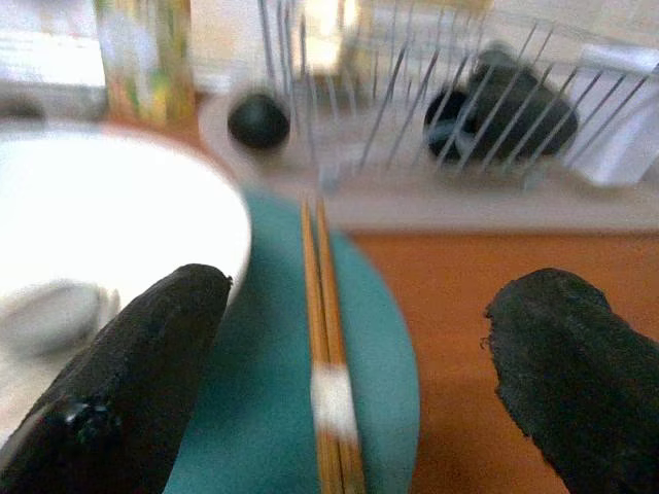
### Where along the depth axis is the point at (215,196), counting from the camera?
17.7 cm

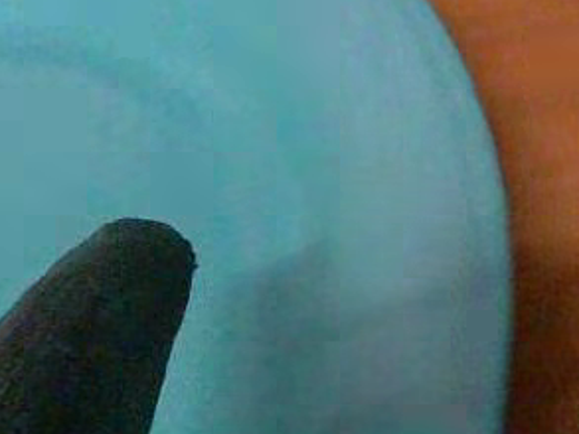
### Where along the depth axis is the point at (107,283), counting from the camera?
8.5 cm

